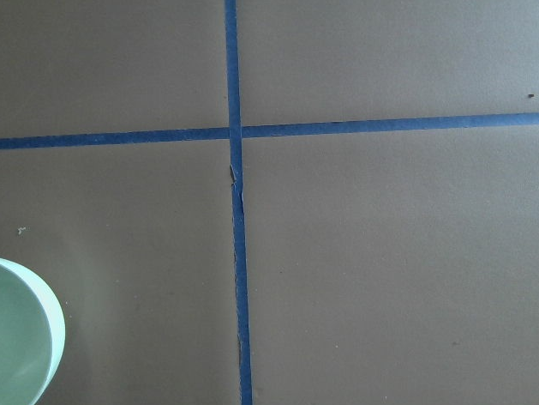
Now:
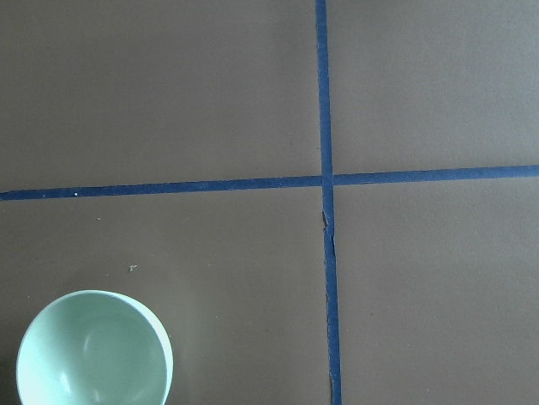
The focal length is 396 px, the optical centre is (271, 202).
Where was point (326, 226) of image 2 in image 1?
[233, 181]
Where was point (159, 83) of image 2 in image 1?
[45, 21]
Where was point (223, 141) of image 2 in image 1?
[120, 88]
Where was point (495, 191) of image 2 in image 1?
[407, 144]
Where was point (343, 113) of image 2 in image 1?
[251, 59]
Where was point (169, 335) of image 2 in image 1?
[62, 303]
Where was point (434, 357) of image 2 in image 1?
[344, 313]
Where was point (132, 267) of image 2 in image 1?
[21, 229]
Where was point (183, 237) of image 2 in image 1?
[78, 195]
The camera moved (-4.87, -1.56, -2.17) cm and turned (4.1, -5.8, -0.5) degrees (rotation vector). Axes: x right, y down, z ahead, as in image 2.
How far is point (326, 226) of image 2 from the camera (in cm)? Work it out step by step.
Match in image 1: (233, 181)
Lens distortion: small
With the camera's turn undone = (233, 181) rotated by (-4.1, 5.8, 0.5) degrees = (273, 209)
Shift in x = 273 - 326 = -53 px
Pixels from centre = 273 - 271 = 2 px
Depth = (focal length * move right - pixels from centre * move ahead) / shift = (396 * (-4.87) - 2 * (-2.17)) / (-53) = (-1928.52 - (-4.34)) / (-53) = -1924.18 / (-53) = 36.3 cm
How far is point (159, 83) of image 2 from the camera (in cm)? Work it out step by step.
Match in image 1: (45, 21)
Lens distortion: small
With the camera's turn undone = (45, 21) rotated by (-4.1, 5.8, 0.5) degrees = (102, 60)
Shift in x = 102 - 159 = -57 px
Pixels from centre = 102 - 271 = -169 px
Depth = (focal length * move right - pixels from centre * move ahead) / shift = (396 * (-4.87) - (-169) * (-2.17)) / (-57) = (-1928.52 - 366.73) / (-57) = -2295.25 / (-57) = 40.3 cm
